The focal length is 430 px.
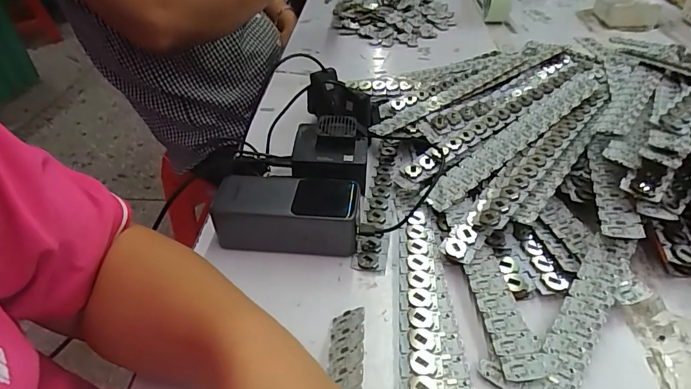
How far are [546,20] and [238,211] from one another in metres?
0.766

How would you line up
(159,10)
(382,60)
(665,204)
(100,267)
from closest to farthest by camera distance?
(100,267) → (665,204) → (159,10) → (382,60)

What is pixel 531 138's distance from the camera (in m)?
0.450

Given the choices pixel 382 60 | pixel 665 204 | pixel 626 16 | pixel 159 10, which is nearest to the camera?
pixel 665 204

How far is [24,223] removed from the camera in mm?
242

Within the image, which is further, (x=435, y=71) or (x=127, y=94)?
(x=127, y=94)

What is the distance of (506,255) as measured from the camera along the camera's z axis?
37.4 cm

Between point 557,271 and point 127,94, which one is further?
point 127,94

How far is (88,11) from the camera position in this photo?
0.675 meters

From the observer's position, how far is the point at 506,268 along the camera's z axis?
0.364 meters

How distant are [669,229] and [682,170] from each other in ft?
0.172

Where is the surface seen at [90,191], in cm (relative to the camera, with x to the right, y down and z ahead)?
(-18.2, -0.2, 30.8)

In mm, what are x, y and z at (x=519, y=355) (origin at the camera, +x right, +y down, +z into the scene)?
(123, 114, 307)

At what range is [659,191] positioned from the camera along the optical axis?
1.159 ft

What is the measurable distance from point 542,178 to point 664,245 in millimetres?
110

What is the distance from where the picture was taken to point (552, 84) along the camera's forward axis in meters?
0.493

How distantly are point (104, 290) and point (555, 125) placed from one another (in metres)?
0.441

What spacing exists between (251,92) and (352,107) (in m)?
0.390

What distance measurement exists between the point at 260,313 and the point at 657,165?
0.340m

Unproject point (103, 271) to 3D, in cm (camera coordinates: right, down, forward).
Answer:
(-16.5, 5.2, 29.5)

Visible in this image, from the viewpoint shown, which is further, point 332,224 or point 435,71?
point 435,71

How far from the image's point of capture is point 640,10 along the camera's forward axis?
78.6 centimetres

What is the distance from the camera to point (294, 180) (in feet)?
1.335
